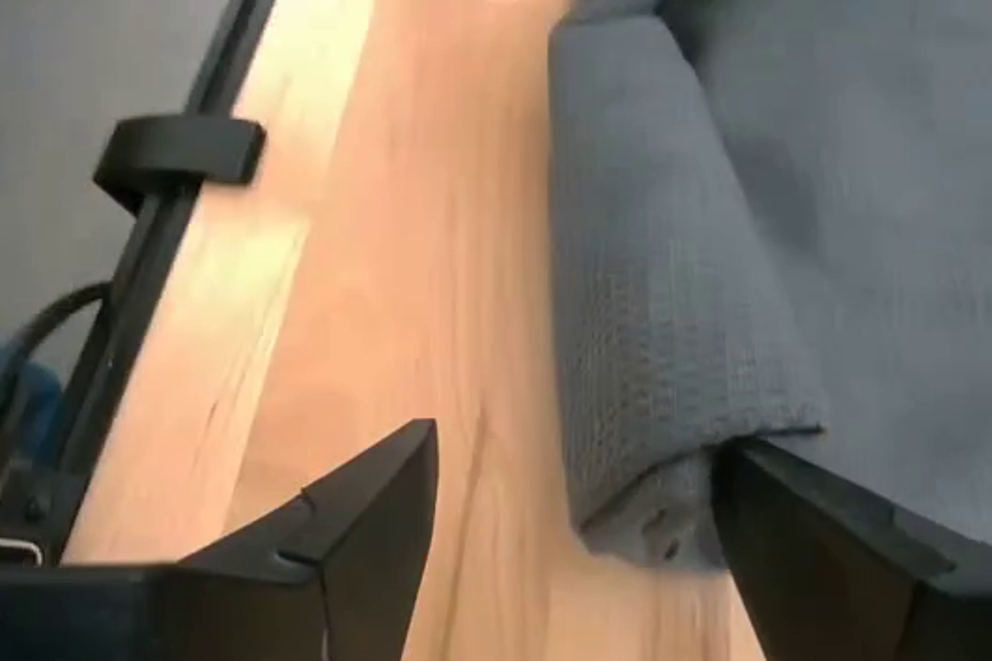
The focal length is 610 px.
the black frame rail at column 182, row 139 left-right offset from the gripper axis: Left: 0.13 m
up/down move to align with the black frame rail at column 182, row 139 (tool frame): Up: 0.05 m
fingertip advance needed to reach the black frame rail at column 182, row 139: 0.13 m
